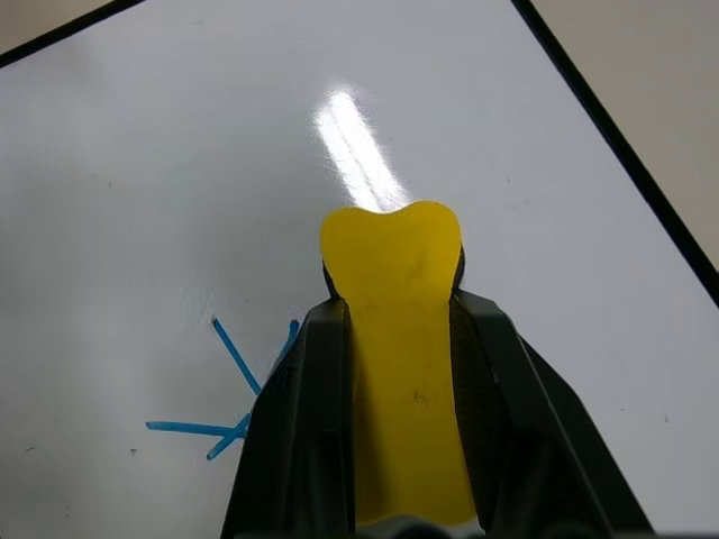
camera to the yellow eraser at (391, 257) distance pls 95 mm
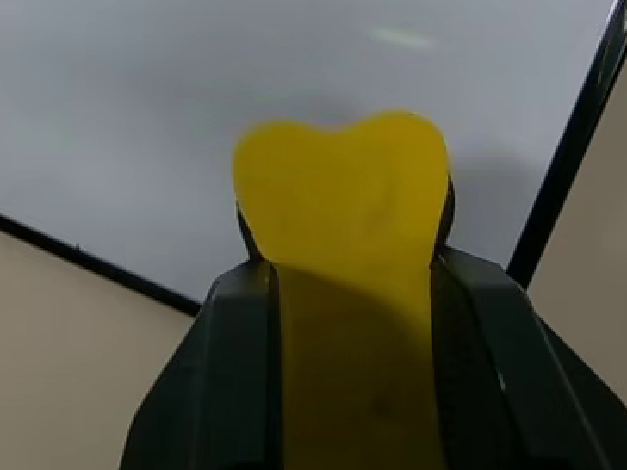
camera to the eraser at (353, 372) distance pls 92 mm
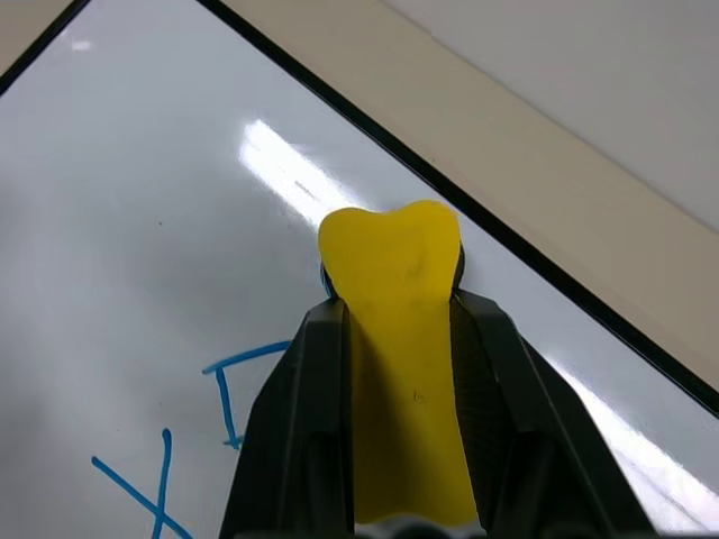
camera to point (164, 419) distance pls 123 mm
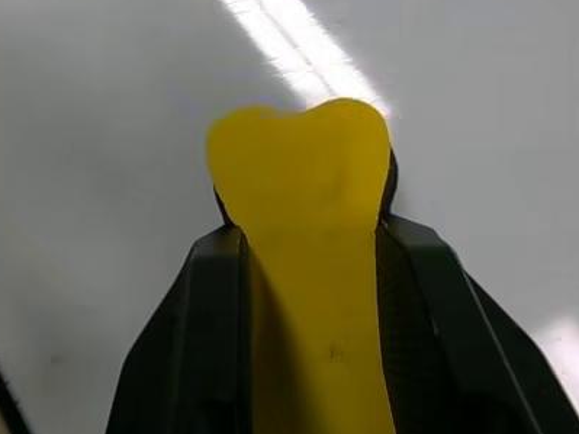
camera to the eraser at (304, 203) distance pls 94 mm
